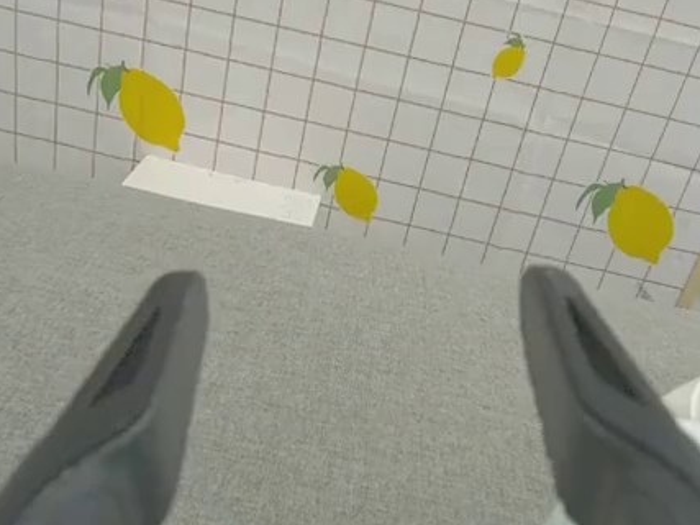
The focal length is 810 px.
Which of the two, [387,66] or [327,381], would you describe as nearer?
[327,381]

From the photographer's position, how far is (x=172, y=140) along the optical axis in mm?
987

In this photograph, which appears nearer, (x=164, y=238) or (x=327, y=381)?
(x=327, y=381)

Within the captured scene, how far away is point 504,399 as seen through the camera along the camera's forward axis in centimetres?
34.4

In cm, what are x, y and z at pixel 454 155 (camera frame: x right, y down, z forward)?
(12.1, -13.0, 96.1)

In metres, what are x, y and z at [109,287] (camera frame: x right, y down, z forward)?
(-0.108, 0.011, 0.359)

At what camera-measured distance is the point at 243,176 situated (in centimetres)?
100.1

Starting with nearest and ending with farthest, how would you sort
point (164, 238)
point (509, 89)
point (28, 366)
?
point (28, 366) < point (164, 238) < point (509, 89)

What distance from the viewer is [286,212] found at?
0.947 m

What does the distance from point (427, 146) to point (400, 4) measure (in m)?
0.170

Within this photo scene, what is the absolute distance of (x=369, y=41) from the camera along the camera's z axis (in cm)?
90.4

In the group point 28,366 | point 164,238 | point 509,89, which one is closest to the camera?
point 28,366

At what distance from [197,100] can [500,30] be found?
1.184 ft

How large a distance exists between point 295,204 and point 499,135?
0.829 feet

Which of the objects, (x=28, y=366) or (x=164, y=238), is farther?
(x=164, y=238)

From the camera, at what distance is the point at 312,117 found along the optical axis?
3.131 feet

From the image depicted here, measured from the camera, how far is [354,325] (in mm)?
370

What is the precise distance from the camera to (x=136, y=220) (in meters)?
0.425

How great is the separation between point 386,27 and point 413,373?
0.631 meters

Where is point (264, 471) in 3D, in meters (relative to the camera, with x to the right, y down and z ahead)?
(-0.030, 0.071, 0.279)

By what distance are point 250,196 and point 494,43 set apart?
0.331 metres

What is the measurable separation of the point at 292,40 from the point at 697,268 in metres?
0.561

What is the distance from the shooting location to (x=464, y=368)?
0.358m
